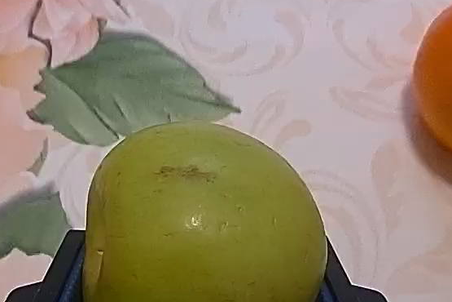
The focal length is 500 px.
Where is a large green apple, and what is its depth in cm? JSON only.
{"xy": [204, 246], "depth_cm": 8.2}
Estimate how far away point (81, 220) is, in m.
0.148
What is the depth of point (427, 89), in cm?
14.5
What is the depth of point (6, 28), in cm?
18.9
